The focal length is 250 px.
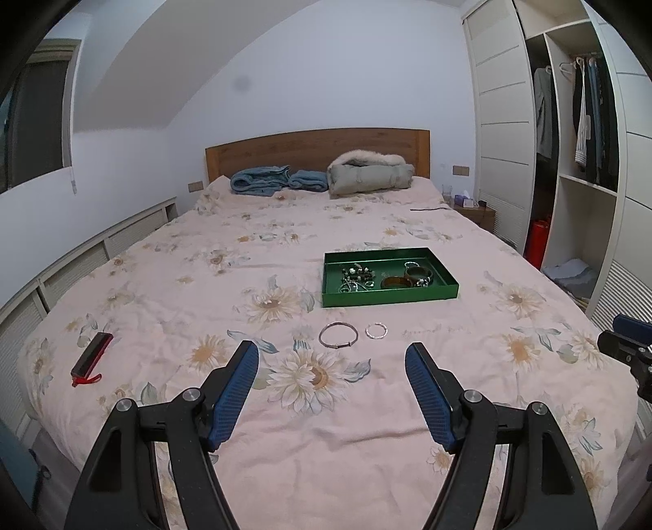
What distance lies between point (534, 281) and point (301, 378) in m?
0.64

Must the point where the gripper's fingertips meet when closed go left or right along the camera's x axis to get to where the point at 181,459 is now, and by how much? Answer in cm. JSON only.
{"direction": "left", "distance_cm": 3.9}

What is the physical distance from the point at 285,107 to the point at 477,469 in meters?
2.17

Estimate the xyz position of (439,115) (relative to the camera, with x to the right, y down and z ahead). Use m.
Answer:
(0.884, -1.323, 1.610)

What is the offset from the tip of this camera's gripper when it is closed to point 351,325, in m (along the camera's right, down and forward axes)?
(0.036, 0.055, 0.333)

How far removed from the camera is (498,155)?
4.714 ft

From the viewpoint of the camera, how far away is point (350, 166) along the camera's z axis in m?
1.52

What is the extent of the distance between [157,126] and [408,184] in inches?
85.87

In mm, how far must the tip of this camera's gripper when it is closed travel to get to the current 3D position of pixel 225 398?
68

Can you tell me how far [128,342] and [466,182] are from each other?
241.2 cm

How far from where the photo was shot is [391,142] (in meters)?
1.72

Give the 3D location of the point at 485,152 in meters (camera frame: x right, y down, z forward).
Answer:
(1.271, -1.030, 1.602)

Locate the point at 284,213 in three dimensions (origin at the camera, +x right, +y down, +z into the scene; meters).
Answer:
(-0.248, -0.332, 1.260)

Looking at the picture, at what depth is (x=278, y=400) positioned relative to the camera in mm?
317

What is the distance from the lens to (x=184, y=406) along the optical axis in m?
0.06

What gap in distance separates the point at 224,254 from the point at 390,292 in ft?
1.97

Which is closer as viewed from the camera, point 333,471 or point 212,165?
point 333,471

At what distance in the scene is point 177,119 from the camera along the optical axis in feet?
5.36

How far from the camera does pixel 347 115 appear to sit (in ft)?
5.47

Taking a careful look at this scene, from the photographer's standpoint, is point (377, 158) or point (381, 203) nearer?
point (381, 203)

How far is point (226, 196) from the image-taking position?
1.57 metres

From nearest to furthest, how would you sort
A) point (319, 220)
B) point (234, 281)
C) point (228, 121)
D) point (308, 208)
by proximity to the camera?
point (234, 281)
point (319, 220)
point (308, 208)
point (228, 121)

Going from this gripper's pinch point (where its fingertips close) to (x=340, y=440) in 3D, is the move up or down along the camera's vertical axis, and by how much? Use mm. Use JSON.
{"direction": "down", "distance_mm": 167}

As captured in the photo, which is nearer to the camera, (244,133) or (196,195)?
(244,133)

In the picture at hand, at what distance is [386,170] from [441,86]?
1079 mm

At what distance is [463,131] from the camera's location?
1657 mm

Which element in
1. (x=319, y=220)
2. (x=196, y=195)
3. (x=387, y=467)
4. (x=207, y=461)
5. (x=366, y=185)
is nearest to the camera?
(x=207, y=461)
